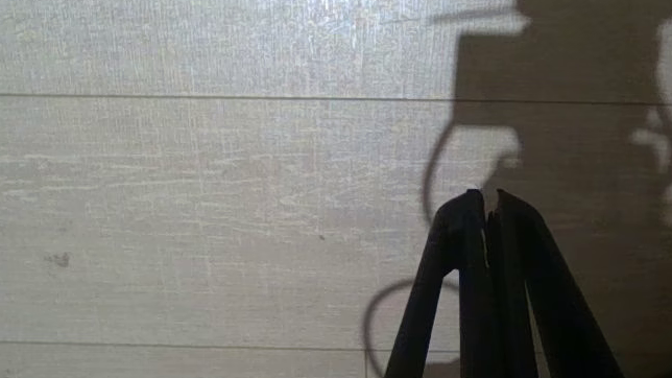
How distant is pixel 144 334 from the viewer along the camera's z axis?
0.550 metres

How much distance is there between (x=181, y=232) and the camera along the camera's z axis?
0.516m

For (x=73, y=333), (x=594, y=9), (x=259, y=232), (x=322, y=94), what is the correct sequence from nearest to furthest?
(x=594, y=9)
(x=322, y=94)
(x=259, y=232)
(x=73, y=333)

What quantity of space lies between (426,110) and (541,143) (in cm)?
8.3

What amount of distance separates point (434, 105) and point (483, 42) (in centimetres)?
5.3

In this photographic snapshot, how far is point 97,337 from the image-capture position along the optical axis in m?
0.557

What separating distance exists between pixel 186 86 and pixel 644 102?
0.310 metres

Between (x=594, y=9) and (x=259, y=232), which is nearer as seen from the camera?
(x=594, y=9)

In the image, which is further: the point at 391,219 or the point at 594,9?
the point at 391,219

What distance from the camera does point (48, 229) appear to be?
530mm

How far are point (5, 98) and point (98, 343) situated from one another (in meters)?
0.195

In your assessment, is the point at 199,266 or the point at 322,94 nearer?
the point at 322,94

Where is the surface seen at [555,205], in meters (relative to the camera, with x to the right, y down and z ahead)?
(0.158, 0.011, 0.470)

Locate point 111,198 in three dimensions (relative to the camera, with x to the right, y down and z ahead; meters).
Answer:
(-0.160, 0.008, 0.516)

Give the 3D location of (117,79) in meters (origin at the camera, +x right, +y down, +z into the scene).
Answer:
(-0.144, -0.072, 0.486)

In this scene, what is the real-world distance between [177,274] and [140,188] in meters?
0.070

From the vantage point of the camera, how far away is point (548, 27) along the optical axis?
0.434 m

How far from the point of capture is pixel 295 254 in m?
0.509

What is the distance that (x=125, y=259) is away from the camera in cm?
53.0

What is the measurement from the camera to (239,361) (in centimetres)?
54.6

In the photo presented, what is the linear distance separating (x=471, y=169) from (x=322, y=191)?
106mm

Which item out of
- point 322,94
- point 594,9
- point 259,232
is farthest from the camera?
point 259,232

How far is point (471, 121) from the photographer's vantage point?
0.461m
